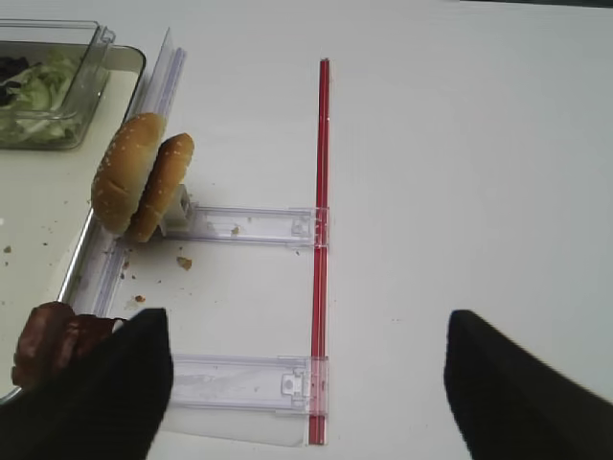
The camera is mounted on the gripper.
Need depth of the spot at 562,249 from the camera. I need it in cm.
39.8 cm
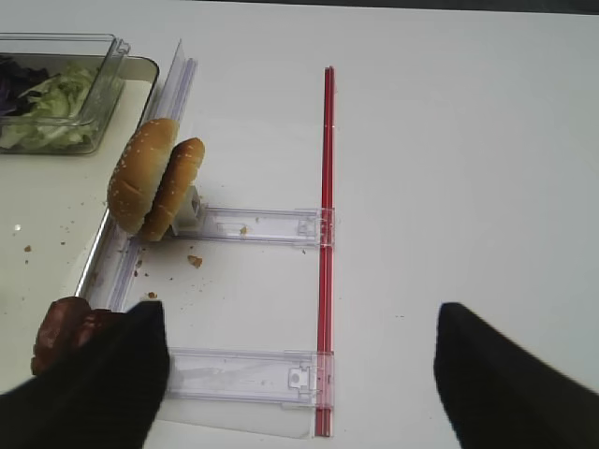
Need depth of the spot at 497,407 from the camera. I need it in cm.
8.6 cm
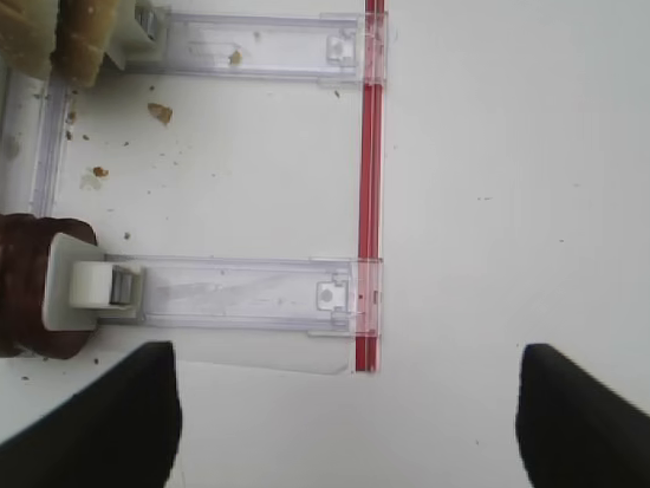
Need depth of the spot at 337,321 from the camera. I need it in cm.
28.3 cm
